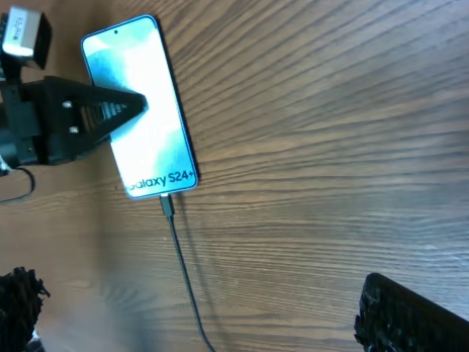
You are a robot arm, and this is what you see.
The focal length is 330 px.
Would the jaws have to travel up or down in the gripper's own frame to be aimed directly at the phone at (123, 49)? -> Up.
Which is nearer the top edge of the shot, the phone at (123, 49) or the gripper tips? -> The phone at (123, 49).
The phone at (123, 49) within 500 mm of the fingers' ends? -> Yes.
